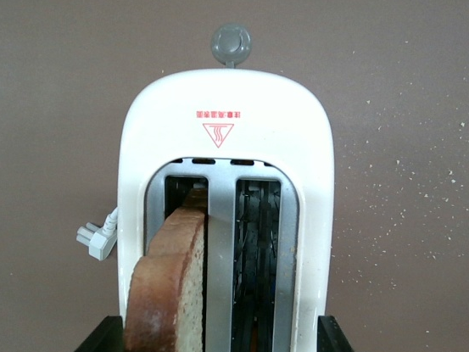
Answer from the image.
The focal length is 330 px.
> Forward gap along the approach axis between gripper tips and the white toaster at (226, 119)? Answer in cm. A rough figure will do. Reply in plain English.
Along the gripper's pointing direction, the white toaster at (226, 119) lies ahead of the fingertips by 2 cm.
> Estimate the sideways and vertical offset of the white toaster at (226, 119) from the gripper's line of sight. Answer in cm. A rough figure will do. Reply in plain English.
Aligning the claw with the white toaster at (226, 119) in the gripper's frame takes 0 cm right and 10 cm up.
